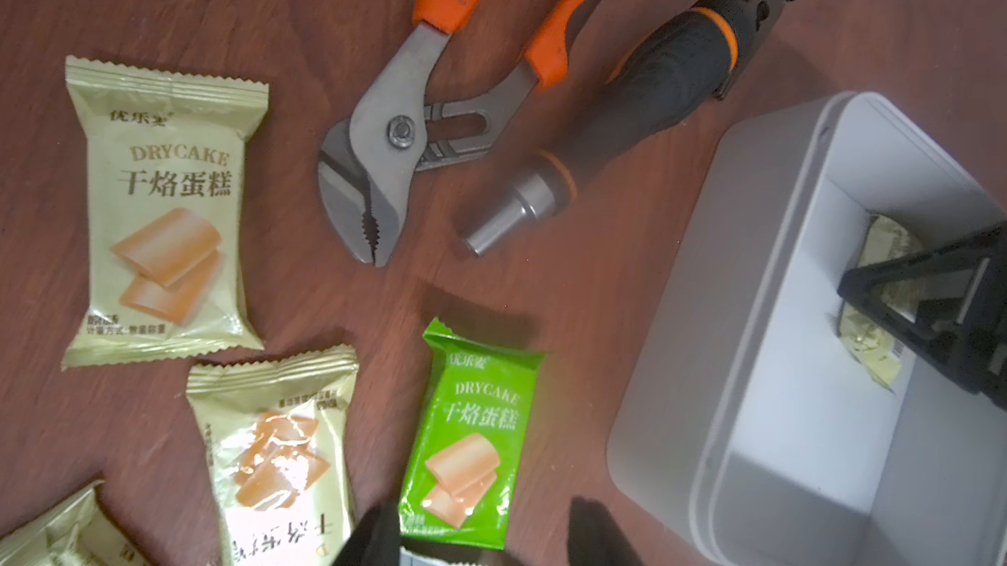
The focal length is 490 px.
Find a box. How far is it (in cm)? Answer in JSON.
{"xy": [840, 487], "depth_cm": 26.6}
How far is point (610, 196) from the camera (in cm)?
22.0
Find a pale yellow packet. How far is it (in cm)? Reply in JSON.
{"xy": [167, 127], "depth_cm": 14.9}
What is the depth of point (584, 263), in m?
0.216
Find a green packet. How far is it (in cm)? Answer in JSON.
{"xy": [462, 469], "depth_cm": 18.1}
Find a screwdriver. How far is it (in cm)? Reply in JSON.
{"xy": [680, 66], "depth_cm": 19.5}
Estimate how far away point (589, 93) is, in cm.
21.6
